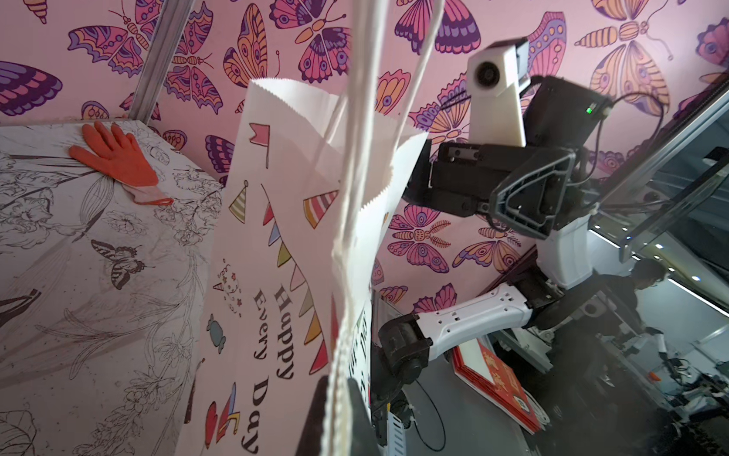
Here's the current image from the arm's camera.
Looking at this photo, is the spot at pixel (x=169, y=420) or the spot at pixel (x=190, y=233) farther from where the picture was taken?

spot at pixel (x=190, y=233)

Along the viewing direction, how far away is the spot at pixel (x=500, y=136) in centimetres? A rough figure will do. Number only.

29

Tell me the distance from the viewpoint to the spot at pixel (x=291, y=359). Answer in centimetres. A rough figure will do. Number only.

11

